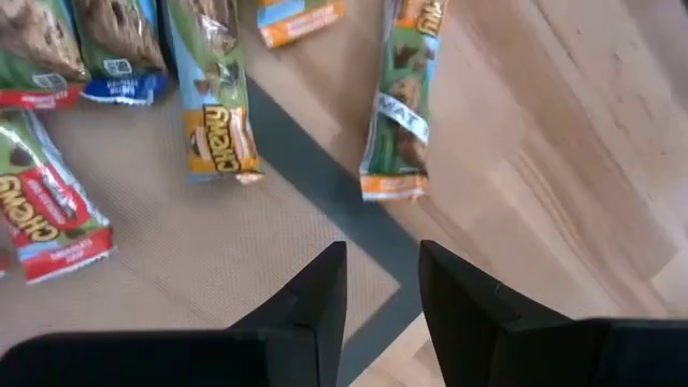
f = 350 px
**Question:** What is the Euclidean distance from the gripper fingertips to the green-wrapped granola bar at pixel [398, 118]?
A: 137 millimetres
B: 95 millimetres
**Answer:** B

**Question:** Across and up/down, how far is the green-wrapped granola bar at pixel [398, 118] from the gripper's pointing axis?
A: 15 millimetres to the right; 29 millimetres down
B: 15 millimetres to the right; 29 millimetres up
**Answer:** B

